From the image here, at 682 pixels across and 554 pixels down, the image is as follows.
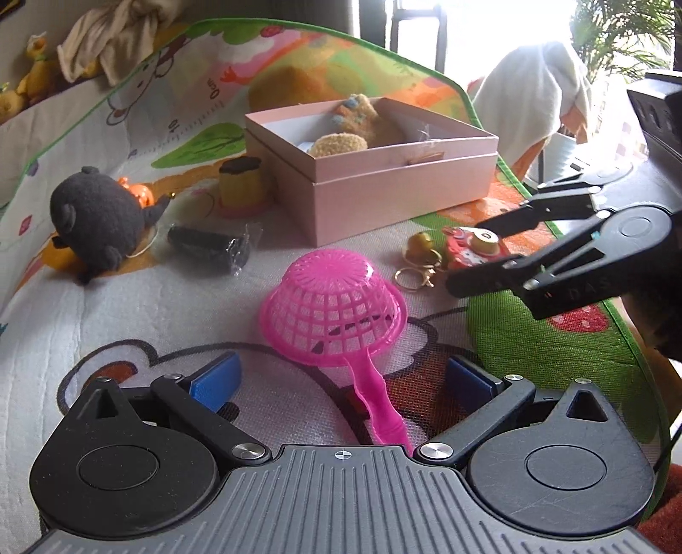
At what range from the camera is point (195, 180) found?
341 millimetres

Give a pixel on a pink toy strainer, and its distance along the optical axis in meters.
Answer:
(336, 294), 0.154 meters

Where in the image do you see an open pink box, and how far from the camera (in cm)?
(384, 188), 22.7 cm

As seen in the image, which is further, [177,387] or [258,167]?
[258,167]

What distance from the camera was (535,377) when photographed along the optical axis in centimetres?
14.3

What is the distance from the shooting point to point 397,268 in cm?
21.6

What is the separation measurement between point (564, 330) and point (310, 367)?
0.526 feet

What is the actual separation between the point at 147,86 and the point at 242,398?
694 mm

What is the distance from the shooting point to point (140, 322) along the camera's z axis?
17.5 cm

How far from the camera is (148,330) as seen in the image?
0.557 ft

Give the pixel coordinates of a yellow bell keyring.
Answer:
(420,256)

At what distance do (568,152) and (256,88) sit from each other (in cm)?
166.2

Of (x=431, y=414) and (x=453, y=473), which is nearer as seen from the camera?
(x=453, y=473)

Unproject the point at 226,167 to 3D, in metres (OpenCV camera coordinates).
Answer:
(-0.101, -0.099, 0.254)

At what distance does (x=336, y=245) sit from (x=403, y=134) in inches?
8.99

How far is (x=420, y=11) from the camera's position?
80.97 inches

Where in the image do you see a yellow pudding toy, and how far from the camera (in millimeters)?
[240, 186], 257 millimeters

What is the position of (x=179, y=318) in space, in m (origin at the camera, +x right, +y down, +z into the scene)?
(-0.101, 0.023, 0.179)

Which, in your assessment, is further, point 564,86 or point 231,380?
point 564,86

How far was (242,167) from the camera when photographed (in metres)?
0.254

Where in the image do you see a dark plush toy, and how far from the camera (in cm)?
[97, 217], 17.6 cm

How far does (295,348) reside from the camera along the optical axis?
6.14 inches
